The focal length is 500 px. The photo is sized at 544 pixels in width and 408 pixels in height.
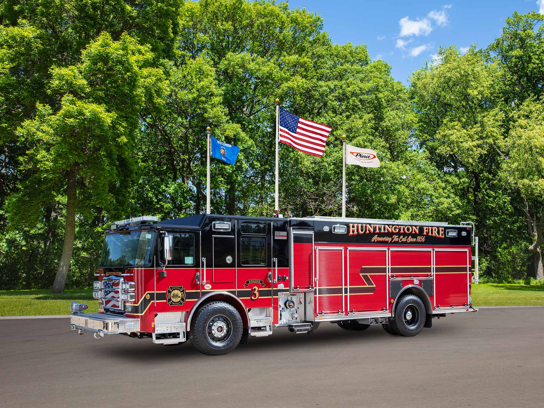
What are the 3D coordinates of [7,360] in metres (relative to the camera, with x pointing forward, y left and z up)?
(10.07, 5.33, -3.14)

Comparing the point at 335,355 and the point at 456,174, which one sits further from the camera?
the point at 456,174

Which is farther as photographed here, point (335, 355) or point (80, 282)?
point (80, 282)

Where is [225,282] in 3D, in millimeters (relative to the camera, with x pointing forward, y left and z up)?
(10705, 992, -1677)

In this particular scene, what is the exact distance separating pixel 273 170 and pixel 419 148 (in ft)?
56.9

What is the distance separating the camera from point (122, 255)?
34.6 feet

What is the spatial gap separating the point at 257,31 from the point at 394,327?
29.6m

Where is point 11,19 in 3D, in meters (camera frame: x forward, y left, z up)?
(26.89, 13.97, 9.91)

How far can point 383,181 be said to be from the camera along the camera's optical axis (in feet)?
109

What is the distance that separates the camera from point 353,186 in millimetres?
33520

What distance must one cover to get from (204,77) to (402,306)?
22.9 m

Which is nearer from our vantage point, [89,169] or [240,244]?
[240,244]

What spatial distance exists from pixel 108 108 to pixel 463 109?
31.3 metres

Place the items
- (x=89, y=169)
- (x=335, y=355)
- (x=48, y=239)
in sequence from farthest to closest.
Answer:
(x=48, y=239) → (x=89, y=169) → (x=335, y=355)

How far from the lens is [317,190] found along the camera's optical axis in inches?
1321

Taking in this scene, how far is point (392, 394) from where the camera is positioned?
288 inches

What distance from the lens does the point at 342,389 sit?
25.0 ft

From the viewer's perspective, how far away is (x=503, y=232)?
46.6 meters

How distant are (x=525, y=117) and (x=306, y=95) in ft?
63.9

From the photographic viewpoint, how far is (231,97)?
3494cm

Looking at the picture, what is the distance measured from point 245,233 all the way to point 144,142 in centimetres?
2393

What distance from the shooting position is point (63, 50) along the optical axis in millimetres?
26084

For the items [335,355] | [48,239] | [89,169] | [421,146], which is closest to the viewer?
[335,355]
